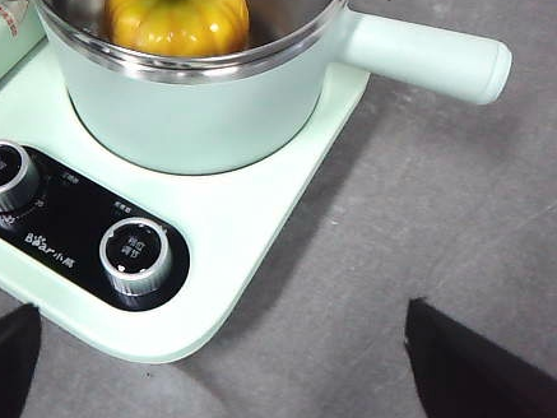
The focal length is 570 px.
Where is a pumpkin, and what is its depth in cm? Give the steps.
Location: (176, 4)
Endpoints: (107, 5), (246, 5)
Size in pixels = 246 − 107 = 139 px
Physical size ≈ 7.7 cm
Depth = focal length × physical size ÷ size in pixels = 570 × 7.7 ÷ 139 = 31.6 cm
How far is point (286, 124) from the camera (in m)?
0.31
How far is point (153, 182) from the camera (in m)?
0.31
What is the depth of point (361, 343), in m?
0.33
